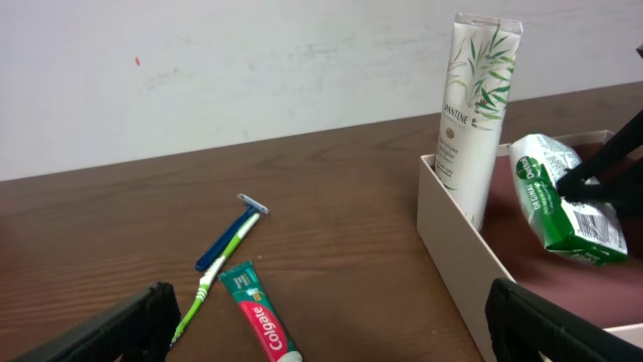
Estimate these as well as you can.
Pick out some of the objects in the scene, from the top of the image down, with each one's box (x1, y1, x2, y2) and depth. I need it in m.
- white Pantene tube: [435, 14, 522, 229], 0.224 m
- white cardboard box: [417, 131, 643, 362], 0.247 m
- blue razor: [195, 193, 269, 273], 0.413 m
- green white toothbrush: [171, 212, 260, 346], 0.319 m
- Colgate toothpaste tube: [219, 260, 302, 362], 0.310 m

